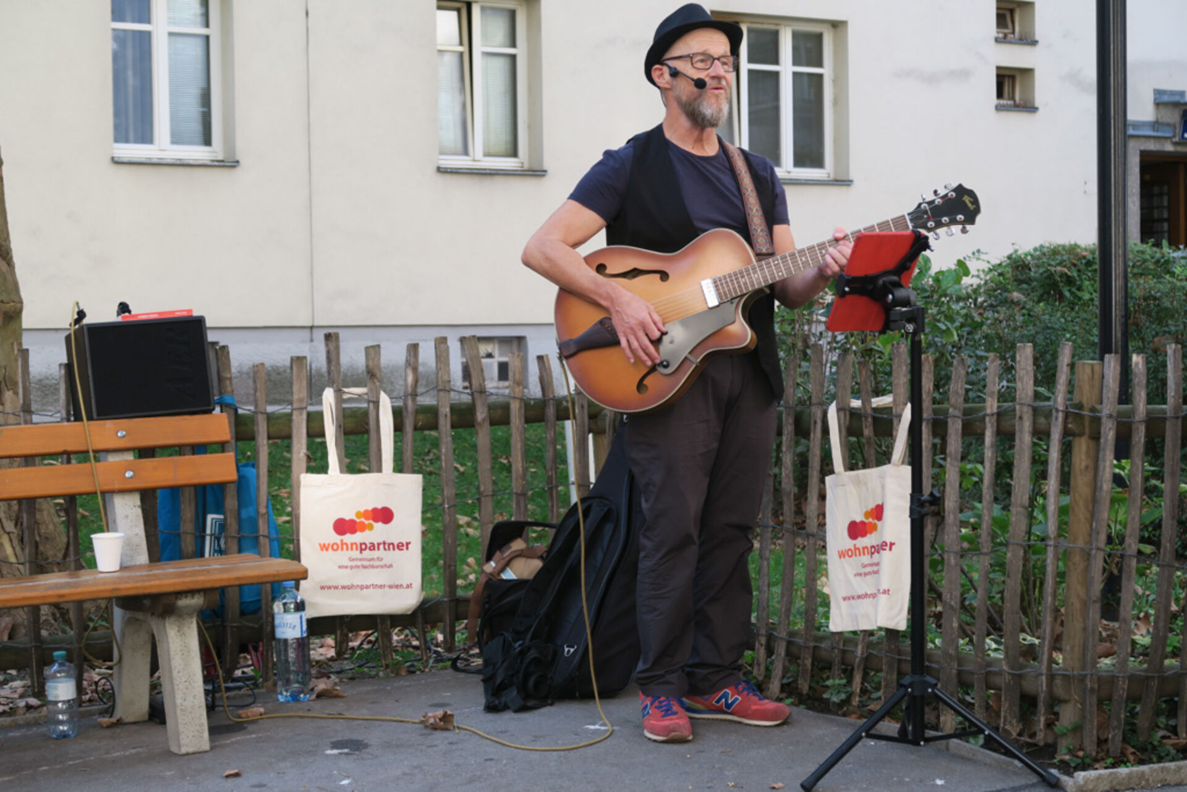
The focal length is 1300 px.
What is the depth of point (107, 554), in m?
4.184
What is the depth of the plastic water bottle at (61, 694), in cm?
447.3
